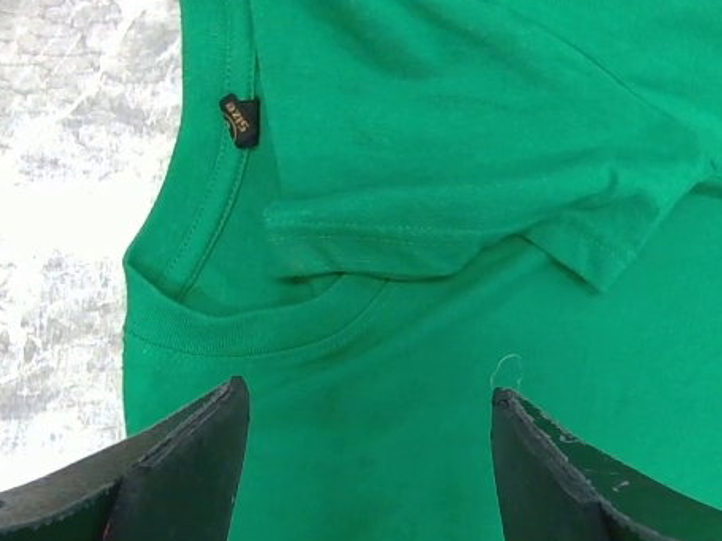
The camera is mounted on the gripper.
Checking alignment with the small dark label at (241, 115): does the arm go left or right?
To line up with the small dark label at (241, 115), the gripper must shift left.
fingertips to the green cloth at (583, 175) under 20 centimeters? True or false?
True
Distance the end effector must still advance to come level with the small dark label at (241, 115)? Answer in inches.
Depth-wise, along the approach, the small dark label at (241, 115) lies in front of the fingers by 4.7 inches.
